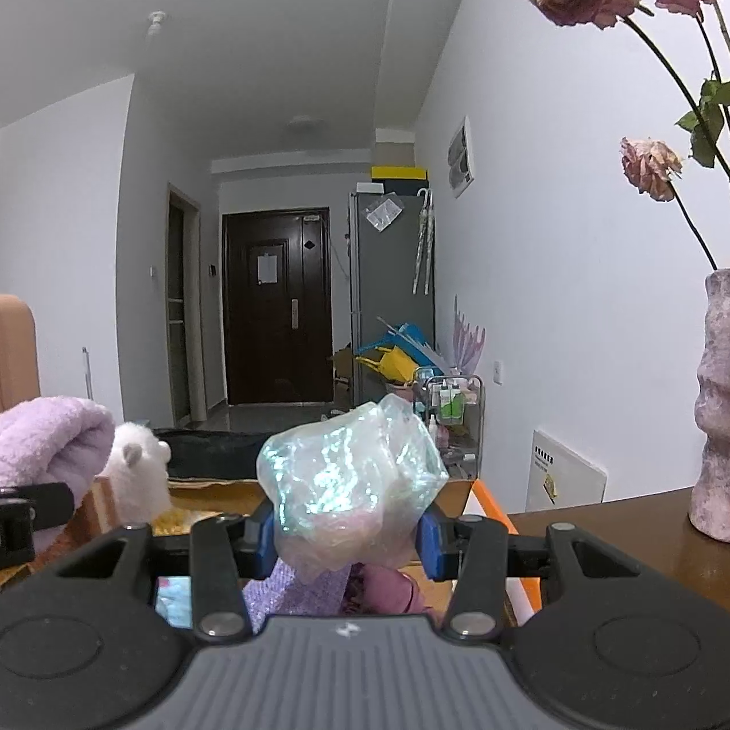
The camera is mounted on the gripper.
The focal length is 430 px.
[INFO] 3D dist the iridescent plastic bag at pixel <349, 482> to the fridge at pixel <381, 259>: 275.6 cm.
[INFO] the iridescent plastic bag aperture needed: 5.1 cm.
[INFO] the lilac towel roll at pixel <43, 441> distance from lens: 15.1 cm.
[INFO] depth at the fridge: 270.1 cm.
